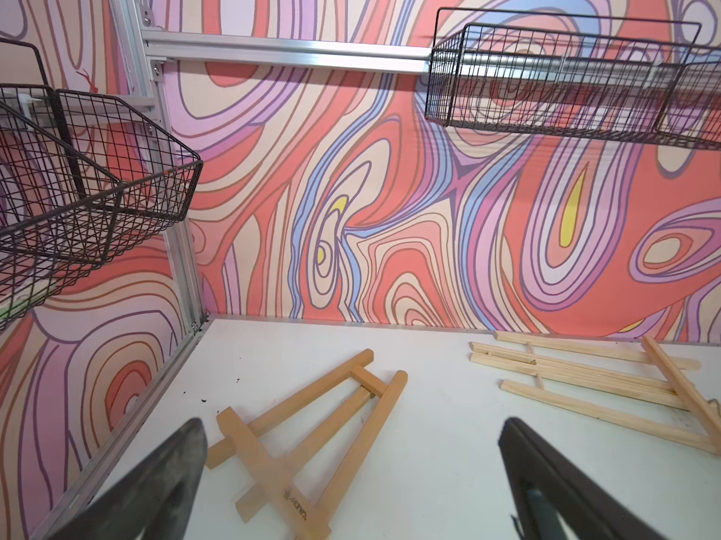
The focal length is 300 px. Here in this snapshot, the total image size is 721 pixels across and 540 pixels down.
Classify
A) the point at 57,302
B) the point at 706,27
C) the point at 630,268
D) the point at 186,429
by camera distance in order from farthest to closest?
the point at 630,268
the point at 706,27
the point at 57,302
the point at 186,429

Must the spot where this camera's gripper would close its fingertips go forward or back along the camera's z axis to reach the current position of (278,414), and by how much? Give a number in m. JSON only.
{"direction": "forward", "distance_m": 0.329}

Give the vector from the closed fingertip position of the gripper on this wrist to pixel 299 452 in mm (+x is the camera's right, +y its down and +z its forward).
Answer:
(-77, 175, 299)

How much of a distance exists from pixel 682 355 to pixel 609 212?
1.039 ft

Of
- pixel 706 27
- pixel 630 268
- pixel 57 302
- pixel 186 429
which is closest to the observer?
pixel 186 429

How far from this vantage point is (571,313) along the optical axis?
66.8 centimetres

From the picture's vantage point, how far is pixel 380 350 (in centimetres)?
57.9

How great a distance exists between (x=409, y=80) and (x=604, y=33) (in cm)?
29.9

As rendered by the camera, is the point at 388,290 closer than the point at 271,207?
No

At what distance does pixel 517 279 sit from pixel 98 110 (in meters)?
0.74

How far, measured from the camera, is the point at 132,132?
1.474 ft

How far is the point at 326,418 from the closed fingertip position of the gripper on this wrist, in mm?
389

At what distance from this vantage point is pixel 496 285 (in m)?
0.64

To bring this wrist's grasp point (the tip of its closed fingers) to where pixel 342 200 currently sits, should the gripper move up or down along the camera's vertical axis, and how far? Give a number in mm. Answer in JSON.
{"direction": "up", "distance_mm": 172}

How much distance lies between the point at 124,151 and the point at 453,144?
0.53 meters

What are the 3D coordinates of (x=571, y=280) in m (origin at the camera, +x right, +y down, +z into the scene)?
(0.436, 0.020, 0.638)

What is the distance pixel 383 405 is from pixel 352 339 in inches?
7.16

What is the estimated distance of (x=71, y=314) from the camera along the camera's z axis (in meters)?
0.38

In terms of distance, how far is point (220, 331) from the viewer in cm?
59.2

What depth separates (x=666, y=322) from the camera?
67.4 centimetres

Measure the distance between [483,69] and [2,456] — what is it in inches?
28.67

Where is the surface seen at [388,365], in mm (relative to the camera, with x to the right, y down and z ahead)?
(49, 161, 546)

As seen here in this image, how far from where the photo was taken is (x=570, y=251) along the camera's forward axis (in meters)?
0.61

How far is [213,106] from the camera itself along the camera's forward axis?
1.637 ft

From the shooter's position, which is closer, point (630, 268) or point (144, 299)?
point (144, 299)

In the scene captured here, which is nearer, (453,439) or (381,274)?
(453,439)

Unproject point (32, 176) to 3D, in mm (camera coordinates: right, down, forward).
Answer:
(-339, -91, 302)
